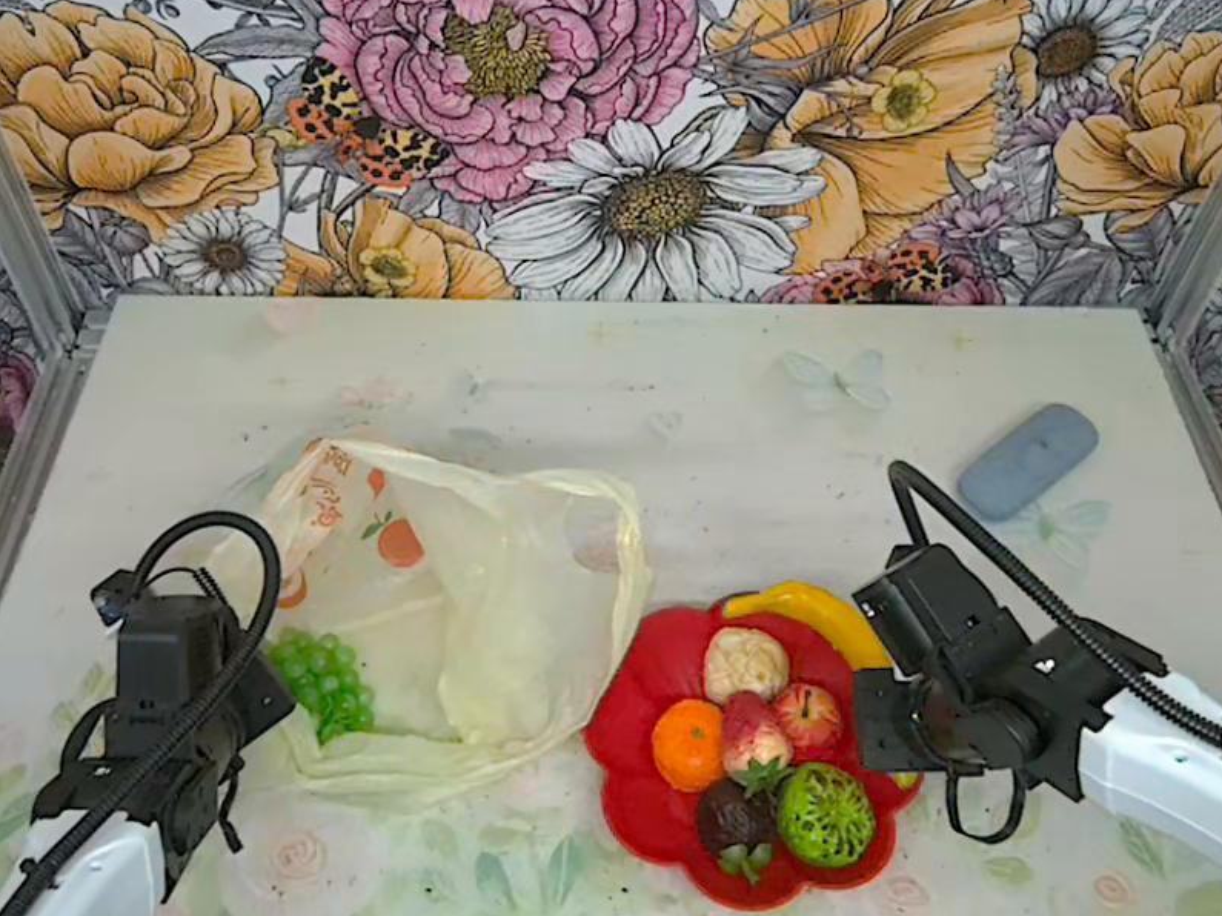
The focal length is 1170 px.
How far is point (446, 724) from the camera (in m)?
0.919
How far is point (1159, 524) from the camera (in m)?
1.078
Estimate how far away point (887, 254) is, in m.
1.233
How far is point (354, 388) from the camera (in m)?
1.177
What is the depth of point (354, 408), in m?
1.167
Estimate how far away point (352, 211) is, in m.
1.180
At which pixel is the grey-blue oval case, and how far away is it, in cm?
(1035, 455), 108.8 cm
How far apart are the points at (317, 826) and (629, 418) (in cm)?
48.4
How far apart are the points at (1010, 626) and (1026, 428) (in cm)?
50.5
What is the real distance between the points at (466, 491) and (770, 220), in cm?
51.0
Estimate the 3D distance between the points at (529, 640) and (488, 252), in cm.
46.2
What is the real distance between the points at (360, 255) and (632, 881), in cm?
68.6
